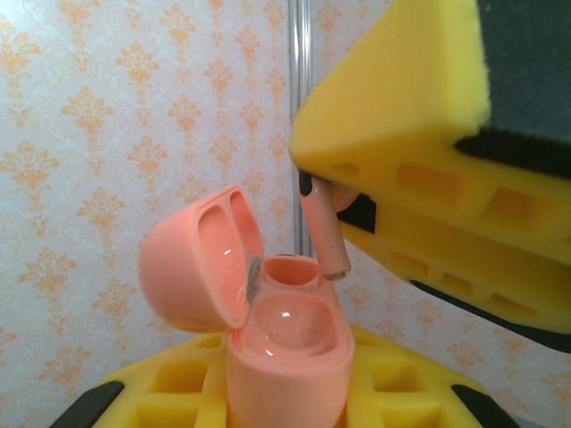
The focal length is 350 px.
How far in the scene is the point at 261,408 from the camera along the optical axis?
54 mm

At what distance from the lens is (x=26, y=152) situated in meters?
0.377

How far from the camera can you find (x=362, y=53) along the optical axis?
59 mm

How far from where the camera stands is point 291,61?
0.695m

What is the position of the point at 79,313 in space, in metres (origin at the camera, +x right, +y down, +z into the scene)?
(-0.255, 0.125, 0.440)

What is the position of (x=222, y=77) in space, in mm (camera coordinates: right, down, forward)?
(-96, -226, 573)

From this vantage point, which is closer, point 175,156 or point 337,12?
point 175,156

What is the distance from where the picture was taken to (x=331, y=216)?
0.222 feet

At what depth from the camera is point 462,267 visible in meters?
0.074

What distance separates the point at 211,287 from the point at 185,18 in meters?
0.556

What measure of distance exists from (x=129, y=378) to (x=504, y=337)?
0.678 meters

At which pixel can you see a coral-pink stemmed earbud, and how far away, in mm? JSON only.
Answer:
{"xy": [323, 239], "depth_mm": 67}

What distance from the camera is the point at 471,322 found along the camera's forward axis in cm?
61.0

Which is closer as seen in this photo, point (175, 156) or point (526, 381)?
point (175, 156)

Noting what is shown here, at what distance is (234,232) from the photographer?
82 mm

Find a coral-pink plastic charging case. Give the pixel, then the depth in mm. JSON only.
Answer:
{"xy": [285, 343], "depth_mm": 64}

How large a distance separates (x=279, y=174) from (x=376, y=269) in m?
0.275

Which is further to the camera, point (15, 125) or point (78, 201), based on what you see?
point (78, 201)

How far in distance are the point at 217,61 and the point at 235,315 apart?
573 millimetres
